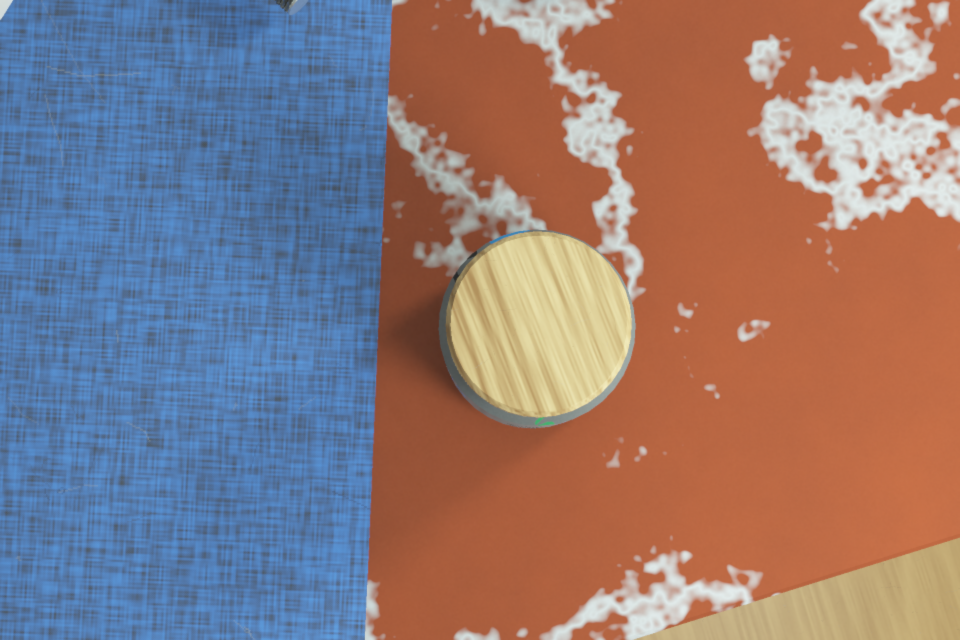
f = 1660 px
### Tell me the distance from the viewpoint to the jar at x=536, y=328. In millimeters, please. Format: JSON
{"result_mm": 652}

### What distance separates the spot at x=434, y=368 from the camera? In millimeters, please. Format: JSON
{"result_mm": 749}

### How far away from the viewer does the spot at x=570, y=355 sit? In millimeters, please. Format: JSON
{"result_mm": 651}

